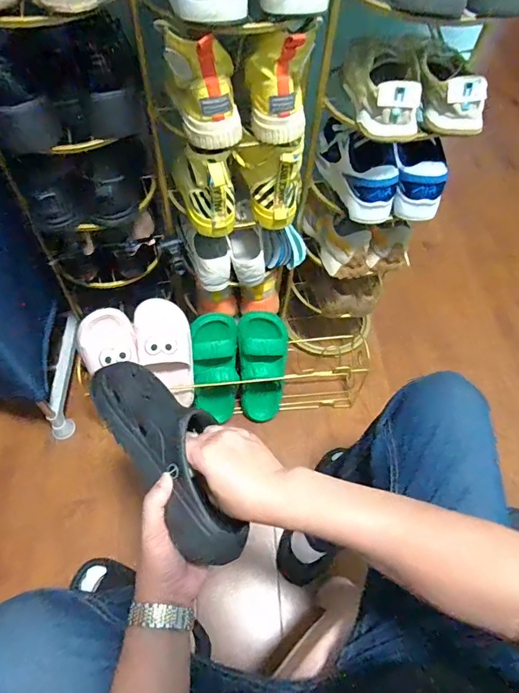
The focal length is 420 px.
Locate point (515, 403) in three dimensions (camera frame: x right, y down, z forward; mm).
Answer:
(686, 153, 1123)

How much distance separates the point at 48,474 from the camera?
3.051 feet

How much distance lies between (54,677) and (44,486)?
618mm

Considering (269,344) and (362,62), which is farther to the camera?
(269,344)

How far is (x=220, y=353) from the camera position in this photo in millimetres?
902

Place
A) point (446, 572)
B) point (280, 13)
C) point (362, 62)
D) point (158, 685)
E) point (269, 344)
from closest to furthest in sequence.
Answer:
point (446, 572), point (158, 685), point (280, 13), point (362, 62), point (269, 344)

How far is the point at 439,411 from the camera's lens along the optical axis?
0.566 meters

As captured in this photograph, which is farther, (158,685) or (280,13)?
(280,13)

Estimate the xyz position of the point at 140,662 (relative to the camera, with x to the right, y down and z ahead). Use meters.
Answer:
(-0.107, 0.284, 0.377)

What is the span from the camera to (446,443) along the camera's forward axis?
1.799ft

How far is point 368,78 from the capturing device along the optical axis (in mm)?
595

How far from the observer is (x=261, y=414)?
991mm

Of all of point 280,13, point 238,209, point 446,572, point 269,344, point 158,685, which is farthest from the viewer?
point 269,344

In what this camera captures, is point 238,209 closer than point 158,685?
No

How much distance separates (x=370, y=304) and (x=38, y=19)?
757mm

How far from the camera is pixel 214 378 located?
90.2cm

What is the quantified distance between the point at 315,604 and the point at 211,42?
950 millimetres

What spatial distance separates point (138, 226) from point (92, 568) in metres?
0.671

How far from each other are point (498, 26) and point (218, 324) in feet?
5.160

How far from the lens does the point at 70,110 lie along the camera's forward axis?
0.572 metres

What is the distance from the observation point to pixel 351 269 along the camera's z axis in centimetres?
82.9

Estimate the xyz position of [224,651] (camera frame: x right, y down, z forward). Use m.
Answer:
(-0.069, 0.593, 0.817)

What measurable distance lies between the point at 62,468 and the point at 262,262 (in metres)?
0.638
